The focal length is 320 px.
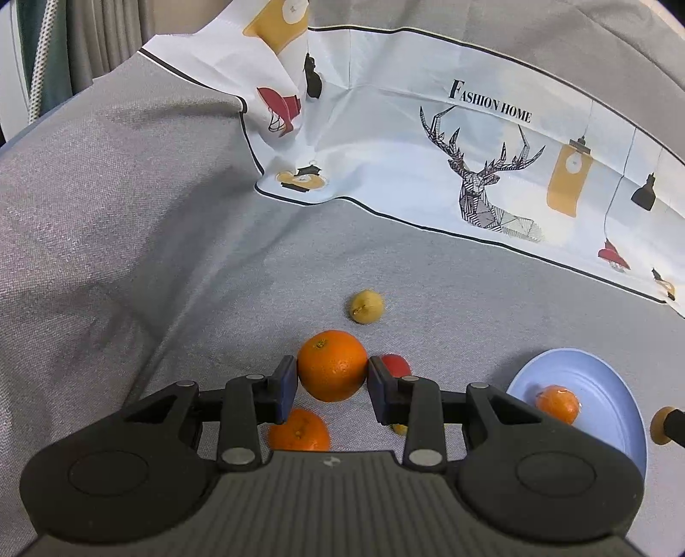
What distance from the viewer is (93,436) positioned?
0.173ft

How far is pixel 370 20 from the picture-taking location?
11.97 inches

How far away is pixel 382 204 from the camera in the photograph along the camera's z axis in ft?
1.15

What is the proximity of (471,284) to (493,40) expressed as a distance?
32.3 centimetres

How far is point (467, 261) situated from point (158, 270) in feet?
0.95

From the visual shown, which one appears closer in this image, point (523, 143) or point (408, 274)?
point (408, 274)

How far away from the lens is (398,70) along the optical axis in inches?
13.38

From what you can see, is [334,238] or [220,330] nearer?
[220,330]

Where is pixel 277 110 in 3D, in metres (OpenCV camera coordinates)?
(-0.062, -0.190, 0.302)

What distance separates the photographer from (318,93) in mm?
364

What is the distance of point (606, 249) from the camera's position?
14.18 inches

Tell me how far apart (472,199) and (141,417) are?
1.399 ft

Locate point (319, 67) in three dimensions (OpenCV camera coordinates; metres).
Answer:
(-0.021, -0.284, 0.342)

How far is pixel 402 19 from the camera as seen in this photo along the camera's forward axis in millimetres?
294

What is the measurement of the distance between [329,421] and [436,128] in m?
0.39

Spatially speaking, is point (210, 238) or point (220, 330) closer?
point (220, 330)

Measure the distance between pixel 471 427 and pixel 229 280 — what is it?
0.24 meters

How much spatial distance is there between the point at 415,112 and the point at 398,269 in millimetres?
238

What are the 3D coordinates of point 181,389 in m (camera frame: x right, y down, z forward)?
(-0.050, 0.033, 0.091)

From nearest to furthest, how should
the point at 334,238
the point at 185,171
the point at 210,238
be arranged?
1. the point at 185,171
2. the point at 210,238
3. the point at 334,238

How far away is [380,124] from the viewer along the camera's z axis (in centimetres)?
39.8

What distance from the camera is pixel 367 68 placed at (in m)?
0.35

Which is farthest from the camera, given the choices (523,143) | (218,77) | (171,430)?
(523,143)
